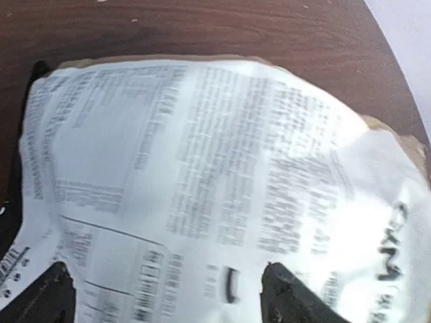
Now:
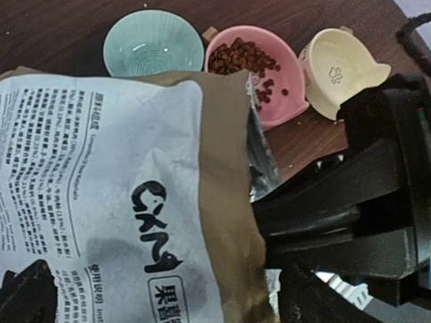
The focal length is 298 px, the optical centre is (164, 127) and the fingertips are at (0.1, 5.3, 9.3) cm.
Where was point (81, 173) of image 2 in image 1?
[350, 182]
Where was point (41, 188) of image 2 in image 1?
[314, 185]
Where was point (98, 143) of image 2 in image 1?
[343, 159]
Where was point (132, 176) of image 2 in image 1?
[394, 196]
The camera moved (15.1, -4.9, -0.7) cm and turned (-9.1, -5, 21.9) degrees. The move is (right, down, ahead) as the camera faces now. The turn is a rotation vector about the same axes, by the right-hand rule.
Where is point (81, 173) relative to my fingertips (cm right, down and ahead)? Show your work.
Match in image 1: (350, 182)
Lens distortion: too large to triangulate
Depth ≈ 13.3 cm
Right of the camera = (x − centre x) × depth / focal length = (81 − 164) × 13.3 / 298 = -3.7 cm
Down from the camera = (y − centre y) × depth / focal length = (173 − 127) × 13.3 / 298 = 2.1 cm
From the fingertips = (right, down, depth) − fingertips = (-3.7, 2.1, 13.3) − (0.1, 5.3, 9.3) = (-3.8, -3.2, 4.0) cm
Is that point where the fingertips would close? no
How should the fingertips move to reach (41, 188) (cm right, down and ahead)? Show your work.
Match in image 1: (314, 185)
Lens distortion: too large to triangulate
Depth ≈ 13.3 cm
Right of the camera ≈ -6.0 cm
Down from the camera ≈ 3.0 cm
From the fingertips = (right, down, depth) − fingertips = (-6.0, 3.0, 13.3) − (0.1, 5.3, 9.3) = (-6.1, -2.3, 4.0) cm
Is that point where the fingertips would close? no
